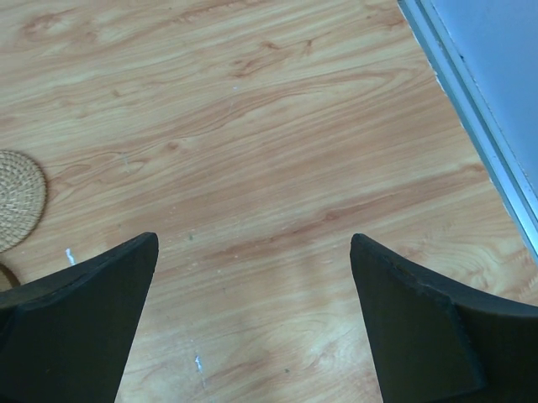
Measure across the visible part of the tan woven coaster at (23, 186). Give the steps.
Physical size ≈ 8.0 cm
Edges: (23, 154), (23, 239)
Size in pixels = 239 - 154 = 85 px
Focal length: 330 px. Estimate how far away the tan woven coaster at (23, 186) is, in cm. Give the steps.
Distance from the camera = focal length * physical size / size in pixels = 330 * 8.0 / 85 = 31.1 cm
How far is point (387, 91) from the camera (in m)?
0.31
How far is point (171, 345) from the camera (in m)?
0.27
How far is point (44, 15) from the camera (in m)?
0.35
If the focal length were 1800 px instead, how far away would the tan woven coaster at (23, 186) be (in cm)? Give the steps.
Distance from the camera = focal length * physical size / size in pixels = 1800 * 8.0 / 85 = 169.4 cm
